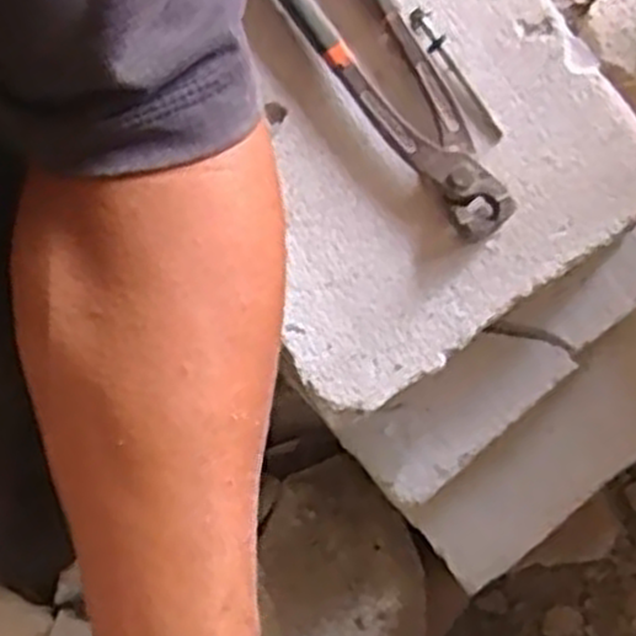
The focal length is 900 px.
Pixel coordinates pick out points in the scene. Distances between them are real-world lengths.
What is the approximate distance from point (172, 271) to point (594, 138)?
25.6cm

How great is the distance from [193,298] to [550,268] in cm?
21.9

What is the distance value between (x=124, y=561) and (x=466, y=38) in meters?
0.300

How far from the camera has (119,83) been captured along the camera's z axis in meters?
0.240

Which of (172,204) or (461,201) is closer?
(172,204)

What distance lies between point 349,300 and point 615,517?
0.330 metres

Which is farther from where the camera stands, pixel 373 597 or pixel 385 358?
pixel 373 597

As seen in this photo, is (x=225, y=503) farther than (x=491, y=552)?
No

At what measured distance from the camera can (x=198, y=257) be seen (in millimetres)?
262

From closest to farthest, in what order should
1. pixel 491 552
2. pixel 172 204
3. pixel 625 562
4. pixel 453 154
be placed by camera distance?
pixel 172 204, pixel 453 154, pixel 491 552, pixel 625 562

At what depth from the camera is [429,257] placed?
426 millimetres

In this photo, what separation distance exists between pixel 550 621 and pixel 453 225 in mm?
353

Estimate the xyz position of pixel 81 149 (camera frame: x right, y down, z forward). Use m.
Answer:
(-0.070, -0.050, 0.262)

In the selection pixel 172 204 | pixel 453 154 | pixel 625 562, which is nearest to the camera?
pixel 172 204

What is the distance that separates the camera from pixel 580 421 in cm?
57.7

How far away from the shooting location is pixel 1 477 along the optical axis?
0.307m

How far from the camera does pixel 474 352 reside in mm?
497

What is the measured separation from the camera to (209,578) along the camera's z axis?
0.873 ft

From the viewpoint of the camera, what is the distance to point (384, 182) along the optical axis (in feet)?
1.416

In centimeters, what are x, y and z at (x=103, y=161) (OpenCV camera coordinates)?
(-6.3, -4.6, 26.1)

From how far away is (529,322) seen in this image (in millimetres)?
497

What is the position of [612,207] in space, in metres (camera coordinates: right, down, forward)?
(0.138, -0.053, 0.429)

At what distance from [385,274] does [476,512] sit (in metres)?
0.216
